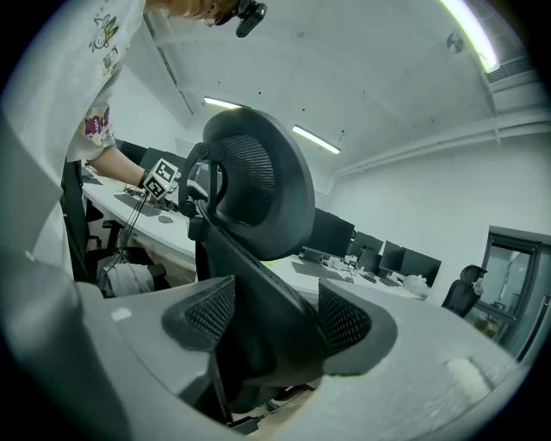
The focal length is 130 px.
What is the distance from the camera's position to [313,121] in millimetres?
2373

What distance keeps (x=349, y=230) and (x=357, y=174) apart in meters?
2.695

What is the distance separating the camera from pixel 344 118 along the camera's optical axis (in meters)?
1.983

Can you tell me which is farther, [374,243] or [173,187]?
[374,243]

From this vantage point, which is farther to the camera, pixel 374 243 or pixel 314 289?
pixel 374 243

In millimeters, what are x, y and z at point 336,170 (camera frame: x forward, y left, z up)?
(3361, -1688, 1302)

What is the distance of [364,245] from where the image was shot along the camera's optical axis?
137.8 cm

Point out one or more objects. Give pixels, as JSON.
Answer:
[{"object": "dark frame bar", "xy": [258, 293]}]

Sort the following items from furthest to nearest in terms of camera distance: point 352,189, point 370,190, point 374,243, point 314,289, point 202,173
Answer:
point 352,189 → point 370,190 → point 374,243 → point 202,173 → point 314,289

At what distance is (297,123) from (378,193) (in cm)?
233.9

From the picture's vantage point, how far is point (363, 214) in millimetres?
2475

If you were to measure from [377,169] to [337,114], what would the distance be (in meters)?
1.455

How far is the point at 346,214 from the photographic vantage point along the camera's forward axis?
2.988m

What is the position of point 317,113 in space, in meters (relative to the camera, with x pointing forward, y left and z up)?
(2.148, -0.827, 2.096)

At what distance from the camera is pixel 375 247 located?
1.413m

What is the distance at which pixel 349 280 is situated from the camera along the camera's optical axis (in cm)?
85.5

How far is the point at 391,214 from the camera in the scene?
1865mm

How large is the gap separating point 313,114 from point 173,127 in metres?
3.527
